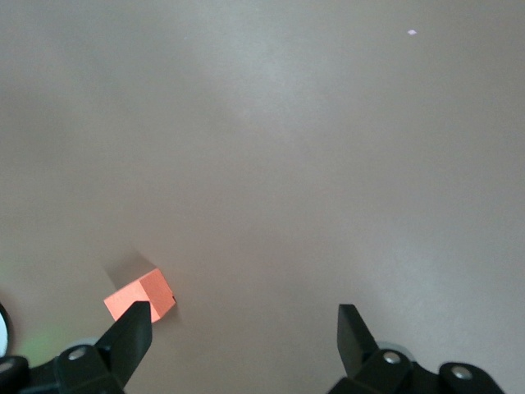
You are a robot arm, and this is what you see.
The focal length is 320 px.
measured fingertip distance to the orange block at (150, 287): 32.6cm
